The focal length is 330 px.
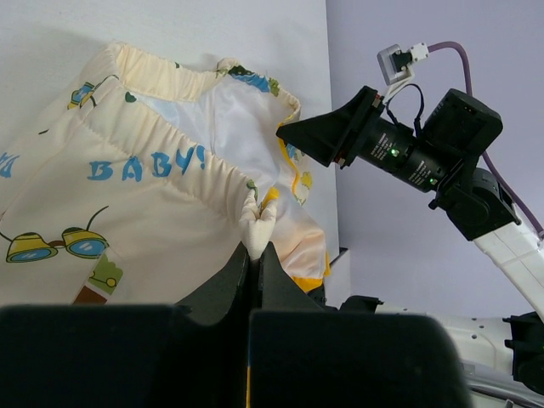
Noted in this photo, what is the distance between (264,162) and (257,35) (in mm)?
226

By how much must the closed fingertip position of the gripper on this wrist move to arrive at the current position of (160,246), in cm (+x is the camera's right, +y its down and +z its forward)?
(-5.0, 0.3, 1.9)

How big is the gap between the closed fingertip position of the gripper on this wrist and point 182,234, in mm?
42

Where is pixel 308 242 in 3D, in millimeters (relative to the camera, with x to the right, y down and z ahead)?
(48, 46, 417)

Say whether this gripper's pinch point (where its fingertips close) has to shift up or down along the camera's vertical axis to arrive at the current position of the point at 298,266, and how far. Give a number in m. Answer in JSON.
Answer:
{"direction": "down", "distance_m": 0.055}

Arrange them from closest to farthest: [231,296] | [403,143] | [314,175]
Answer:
1. [231,296]
2. [403,143]
3. [314,175]

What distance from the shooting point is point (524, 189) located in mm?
651

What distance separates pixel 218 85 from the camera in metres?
0.37

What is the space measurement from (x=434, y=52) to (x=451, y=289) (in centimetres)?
52.4

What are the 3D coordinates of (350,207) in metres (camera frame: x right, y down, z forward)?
(0.203, 0.004, 0.846)

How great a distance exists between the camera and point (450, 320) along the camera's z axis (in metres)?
0.52

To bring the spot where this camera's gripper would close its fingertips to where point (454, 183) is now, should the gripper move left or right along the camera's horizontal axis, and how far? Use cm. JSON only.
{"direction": "right", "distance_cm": 20.2}

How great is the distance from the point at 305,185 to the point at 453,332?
32.2 centimetres

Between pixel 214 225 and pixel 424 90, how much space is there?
2.263 ft

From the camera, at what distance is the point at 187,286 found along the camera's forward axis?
15.9 cm

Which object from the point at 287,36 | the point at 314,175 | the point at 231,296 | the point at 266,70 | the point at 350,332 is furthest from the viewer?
the point at 314,175

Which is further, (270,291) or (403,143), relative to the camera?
(403,143)

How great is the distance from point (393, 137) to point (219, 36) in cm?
26.1

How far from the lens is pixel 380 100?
0.36 metres

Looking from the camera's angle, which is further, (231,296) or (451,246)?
(451,246)

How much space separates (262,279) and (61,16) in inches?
11.83

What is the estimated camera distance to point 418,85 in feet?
2.30

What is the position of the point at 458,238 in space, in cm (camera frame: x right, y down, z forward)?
(41.8, 7.2, 73.6)

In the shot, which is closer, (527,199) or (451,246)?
(527,199)

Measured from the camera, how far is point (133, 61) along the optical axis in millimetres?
273

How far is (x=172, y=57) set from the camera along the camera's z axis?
1.218 feet

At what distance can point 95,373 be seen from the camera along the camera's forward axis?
29 mm
